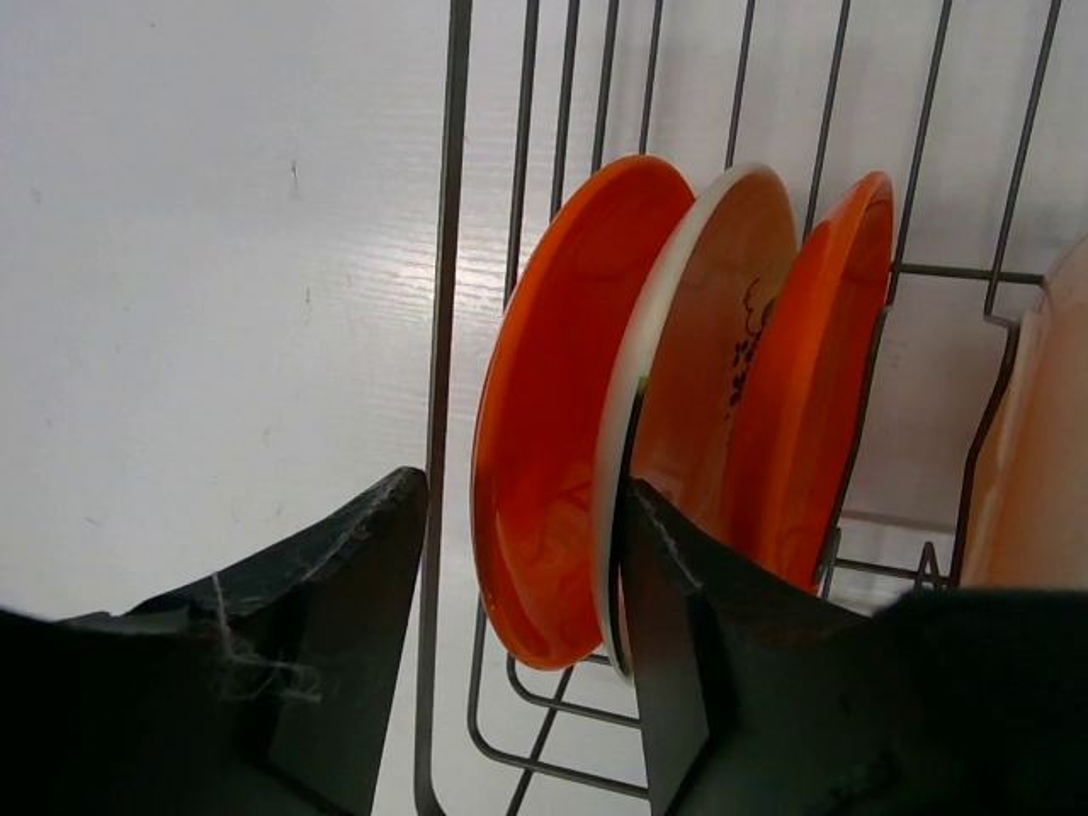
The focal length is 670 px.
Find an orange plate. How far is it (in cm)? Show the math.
Location: (580, 288)
Edge pixels: (513, 654), (616, 161)
Size in the image = sqrt((616 - 513)^2 + (654 - 161)^2) = 504 px
Physical size ≈ 12.3 cm
Depth = focal length * physical size / size in the image = 670 * 12.3 / 504 = 16.4 cm
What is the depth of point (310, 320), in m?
0.304
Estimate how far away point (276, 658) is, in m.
0.070
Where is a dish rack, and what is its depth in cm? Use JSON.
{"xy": [930, 573], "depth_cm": 26.0}
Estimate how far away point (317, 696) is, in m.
0.083
